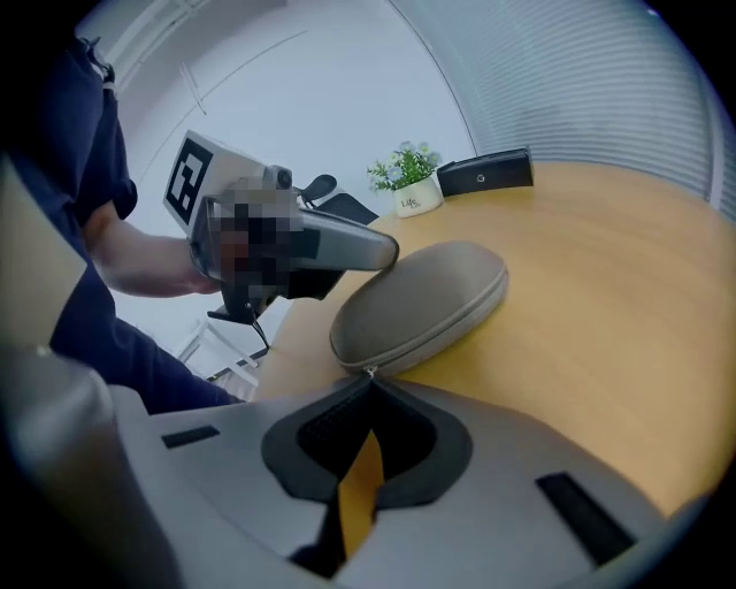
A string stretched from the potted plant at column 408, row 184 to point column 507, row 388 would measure 44.0 cm.
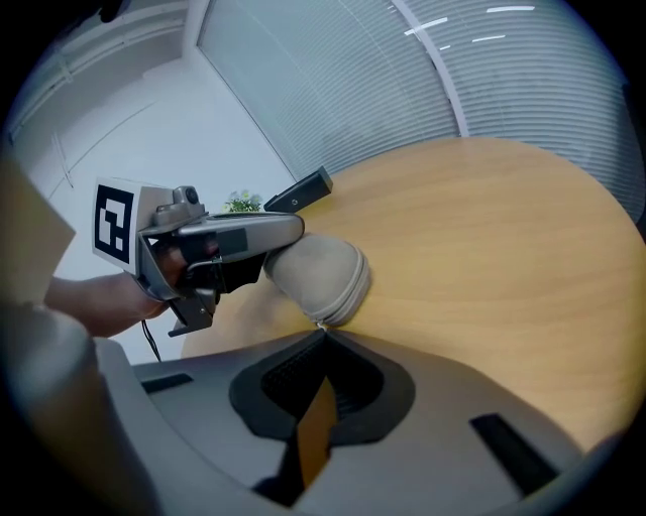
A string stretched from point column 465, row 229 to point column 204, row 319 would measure 27.0 cm.
